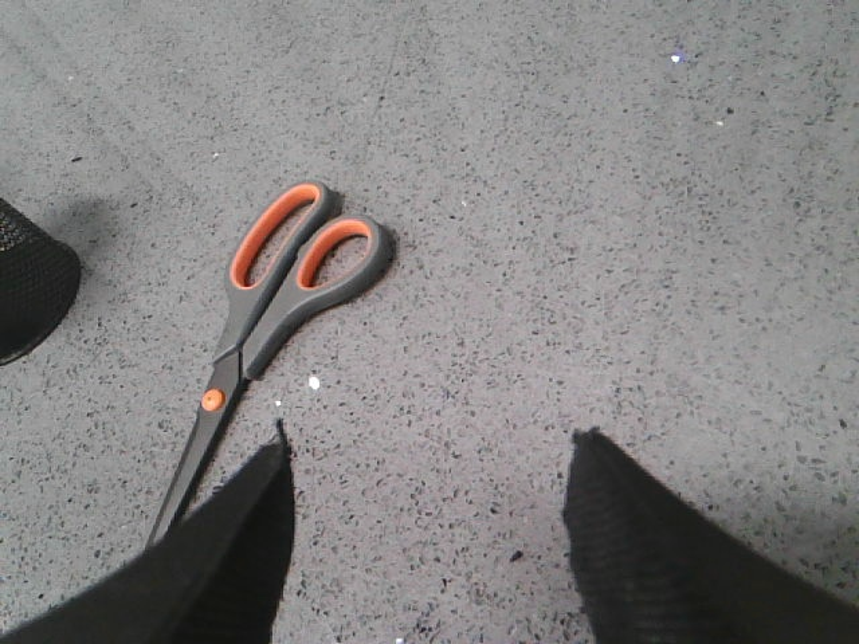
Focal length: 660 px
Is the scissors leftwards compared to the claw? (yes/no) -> yes
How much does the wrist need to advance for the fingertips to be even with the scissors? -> 18.8 cm
